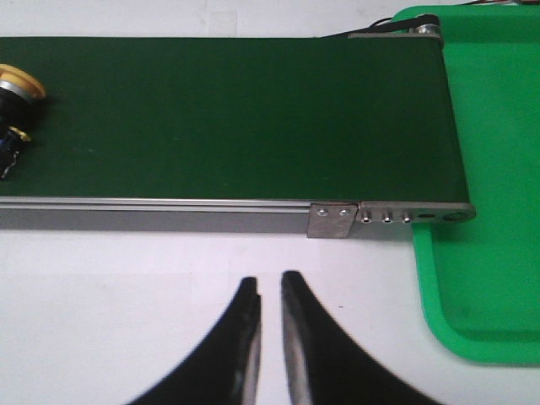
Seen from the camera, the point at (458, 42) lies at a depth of 16.9 inches.
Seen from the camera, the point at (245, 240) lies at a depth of 13.8 inches.
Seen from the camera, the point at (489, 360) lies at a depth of 11.2 inches.
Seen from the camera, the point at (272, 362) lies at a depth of 12.2 inches.
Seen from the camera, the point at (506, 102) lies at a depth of 15.7 inches.
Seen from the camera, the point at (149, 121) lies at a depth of 12.5 inches.
